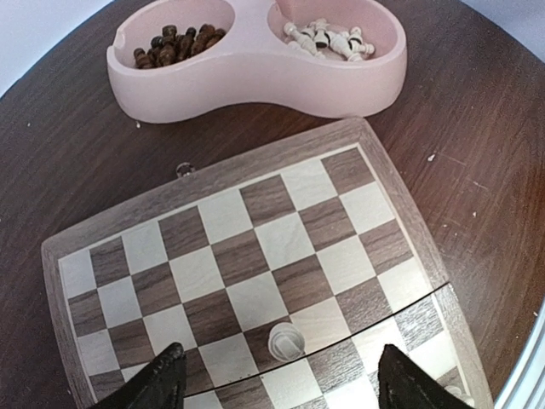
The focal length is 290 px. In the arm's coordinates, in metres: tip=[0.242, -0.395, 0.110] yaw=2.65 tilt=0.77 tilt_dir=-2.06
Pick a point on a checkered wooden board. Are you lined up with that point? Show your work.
Checkered wooden board: at (305, 246)
Spot straight below the gripper: (284, 338)
Offset right in the image ≈ 0.013 m
Offset up in the image ≈ 0.060 m
Image right, in the arm's axes = (cos(yaw), sin(yaw)) = (cos(2.65), sin(2.65)) = (-0.882, 0.472)
Image up, in the arm's axes = (-sin(yaw), cos(yaw)) = (-0.472, -0.882)
Move = offset right × image right + offset up × image up = 0.013 × (-0.882, 0.472) + 0.060 × (-0.472, -0.882) = (-0.040, -0.047) m
New position = tip + move = (0.242, -0.395) + (-0.040, -0.047) = (0.202, -0.442) m
Distance to move = √((-0.040)² + (-0.047)²) = 0.062 m
Lined up (within 0.02 m)? 0.062 ≥ 0.02, so no
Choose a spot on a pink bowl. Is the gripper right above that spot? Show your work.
Pink bowl: at (250, 67)
Spot straight below the gripper: (284, 338)
Offset right in the image ≈ -0.027 m
Offset up in the image ≈ 0.203 m
Image right, in the arm's axes = (cos(yaw), sin(yaw)) = (cos(2.65), sin(2.65)) = (-0.882, 0.472)
Image up, in the arm's axes = (-sin(yaw), cos(yaw)) = (-0.472, -0.882)
Move = offset right × image right + offset up × image up = -0.027 × (-0.882, 0.472) + 0.203 × (-0.472, -0.882) = (-0.072, -0.192) m
New position = tip + move = (0.242, -0.395) + (-0.072, -0.192) = (0.170, -0.587) m
Distance to move = √((-0.072)² + (-0.192)²) = 0.205 m
Lined up (within 0.02 m)? 0.205 ≥ 0.02, so no
